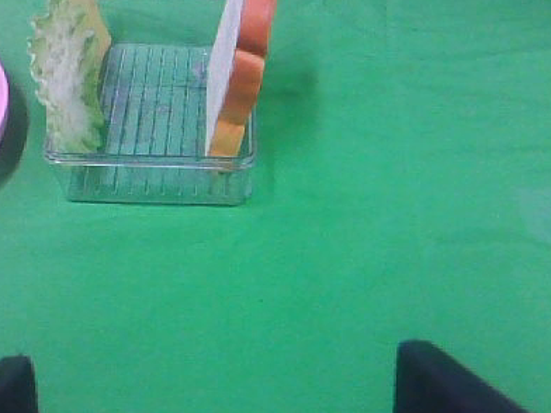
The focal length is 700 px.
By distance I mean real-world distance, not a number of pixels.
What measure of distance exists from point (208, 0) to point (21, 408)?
554mm

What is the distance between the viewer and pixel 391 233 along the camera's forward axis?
459 millimetres

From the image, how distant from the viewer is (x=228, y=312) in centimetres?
40.9

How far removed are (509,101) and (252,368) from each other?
11.91 inches

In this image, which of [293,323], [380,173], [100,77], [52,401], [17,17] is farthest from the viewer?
[17,17]

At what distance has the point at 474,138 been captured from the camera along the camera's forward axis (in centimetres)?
52.4

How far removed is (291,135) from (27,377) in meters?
0.416

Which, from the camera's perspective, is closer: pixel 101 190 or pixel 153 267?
pixel 153 267

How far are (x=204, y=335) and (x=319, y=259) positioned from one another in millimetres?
90

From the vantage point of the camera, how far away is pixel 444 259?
17.71 inches

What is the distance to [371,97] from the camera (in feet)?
1.790

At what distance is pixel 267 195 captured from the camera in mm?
471

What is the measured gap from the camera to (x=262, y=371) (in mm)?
387

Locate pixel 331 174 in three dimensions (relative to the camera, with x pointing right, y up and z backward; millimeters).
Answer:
(38, 22, -489)

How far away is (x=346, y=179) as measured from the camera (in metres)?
0.488

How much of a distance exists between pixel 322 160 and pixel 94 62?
0.623ft

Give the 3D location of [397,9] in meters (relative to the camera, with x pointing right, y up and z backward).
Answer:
(0.104, 0.171, -0.626)

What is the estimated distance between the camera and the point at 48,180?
1.522ft

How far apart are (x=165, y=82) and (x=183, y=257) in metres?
0.169

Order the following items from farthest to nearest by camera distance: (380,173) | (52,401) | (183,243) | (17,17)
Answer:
1. (17,17)
2. (380,173)
3. (183,243)
4. (52,401)

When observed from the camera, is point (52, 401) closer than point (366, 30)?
Yes

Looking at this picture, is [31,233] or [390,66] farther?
[390,66]

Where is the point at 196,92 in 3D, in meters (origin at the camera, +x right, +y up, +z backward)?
(-0.061, 0.088, -0.534)
